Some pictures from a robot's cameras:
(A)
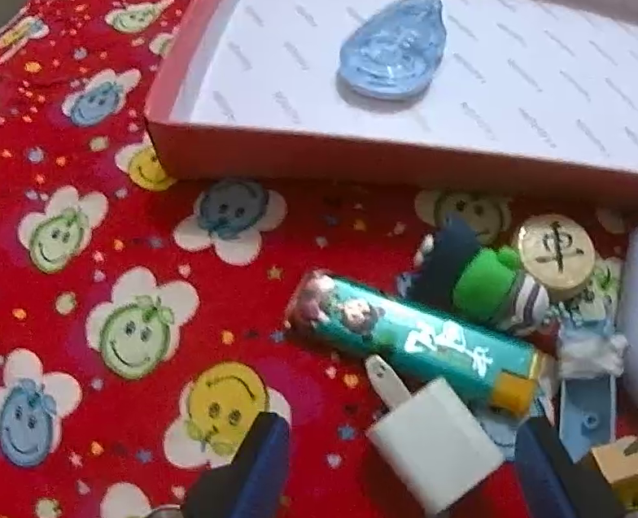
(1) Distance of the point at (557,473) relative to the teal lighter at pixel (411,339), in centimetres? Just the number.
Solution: 6.8
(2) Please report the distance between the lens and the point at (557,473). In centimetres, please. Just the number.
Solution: 8.4
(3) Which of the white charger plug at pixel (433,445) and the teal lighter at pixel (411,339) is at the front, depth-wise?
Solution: white charger plug
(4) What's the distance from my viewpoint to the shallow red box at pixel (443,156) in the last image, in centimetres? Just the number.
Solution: 15.6
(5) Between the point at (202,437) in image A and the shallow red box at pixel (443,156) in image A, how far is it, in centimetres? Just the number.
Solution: 11.8
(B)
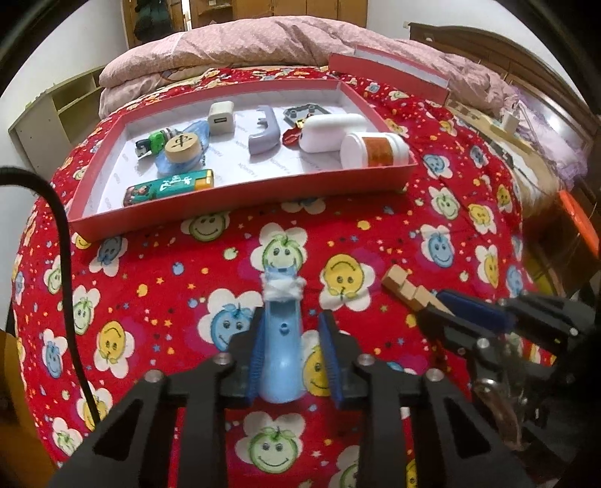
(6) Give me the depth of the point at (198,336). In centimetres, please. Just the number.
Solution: 11.9
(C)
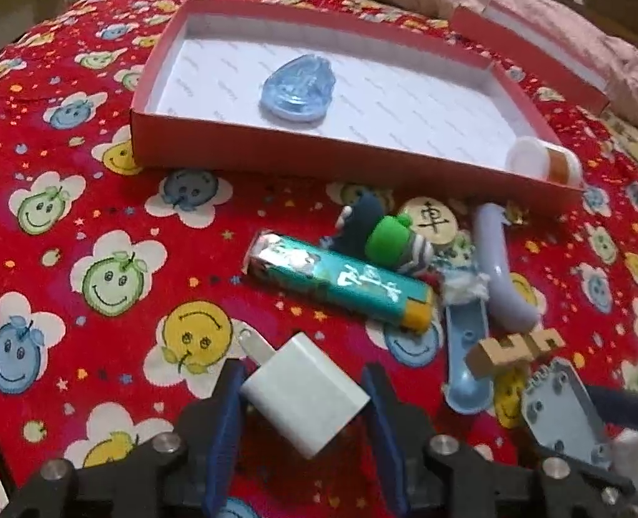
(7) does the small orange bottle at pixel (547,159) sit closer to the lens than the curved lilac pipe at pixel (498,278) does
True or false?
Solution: False.
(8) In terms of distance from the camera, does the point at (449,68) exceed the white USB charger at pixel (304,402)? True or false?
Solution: True.
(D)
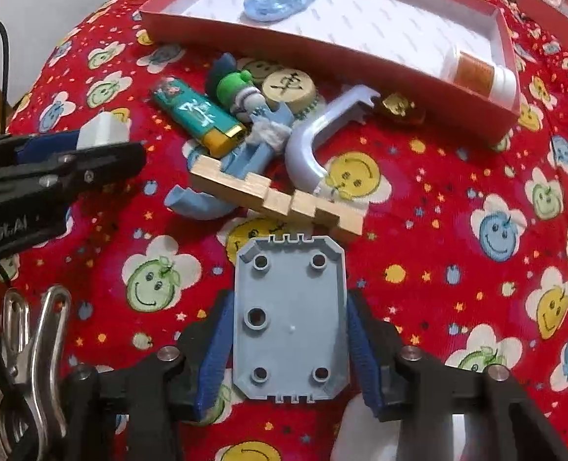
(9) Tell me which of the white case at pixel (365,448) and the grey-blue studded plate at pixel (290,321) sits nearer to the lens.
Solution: white case
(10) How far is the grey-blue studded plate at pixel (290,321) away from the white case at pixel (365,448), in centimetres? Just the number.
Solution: 6.0
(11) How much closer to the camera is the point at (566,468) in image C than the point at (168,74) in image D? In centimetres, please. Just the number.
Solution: 12.4
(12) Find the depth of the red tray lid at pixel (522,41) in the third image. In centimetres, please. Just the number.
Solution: 44.7
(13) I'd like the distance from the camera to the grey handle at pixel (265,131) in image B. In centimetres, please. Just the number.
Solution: 17.4
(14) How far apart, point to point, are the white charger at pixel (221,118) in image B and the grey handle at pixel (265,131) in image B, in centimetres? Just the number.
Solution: 5.4
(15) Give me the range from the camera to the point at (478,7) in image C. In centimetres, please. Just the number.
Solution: 68.4
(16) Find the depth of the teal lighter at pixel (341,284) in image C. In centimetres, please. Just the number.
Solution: 15.1
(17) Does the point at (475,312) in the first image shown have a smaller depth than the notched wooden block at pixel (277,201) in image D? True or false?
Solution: False.
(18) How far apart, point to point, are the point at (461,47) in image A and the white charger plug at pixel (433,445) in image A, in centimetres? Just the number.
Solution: 18.7
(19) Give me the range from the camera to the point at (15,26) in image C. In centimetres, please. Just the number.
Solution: 118.8
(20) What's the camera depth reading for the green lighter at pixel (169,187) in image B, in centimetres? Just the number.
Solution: 15.2
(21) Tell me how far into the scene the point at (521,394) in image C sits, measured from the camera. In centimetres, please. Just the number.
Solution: 14.4
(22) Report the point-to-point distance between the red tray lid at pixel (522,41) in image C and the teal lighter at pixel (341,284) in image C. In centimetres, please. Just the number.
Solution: 54.2
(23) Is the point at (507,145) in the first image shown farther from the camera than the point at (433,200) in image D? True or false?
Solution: True.
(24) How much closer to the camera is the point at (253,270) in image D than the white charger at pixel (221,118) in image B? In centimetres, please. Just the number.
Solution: 6.1
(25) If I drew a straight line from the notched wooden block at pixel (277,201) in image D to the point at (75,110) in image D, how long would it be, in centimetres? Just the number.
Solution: 18.8
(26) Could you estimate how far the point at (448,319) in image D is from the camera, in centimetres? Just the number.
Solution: 12.1
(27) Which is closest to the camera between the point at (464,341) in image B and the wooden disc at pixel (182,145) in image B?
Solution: point at (464,341) in image B
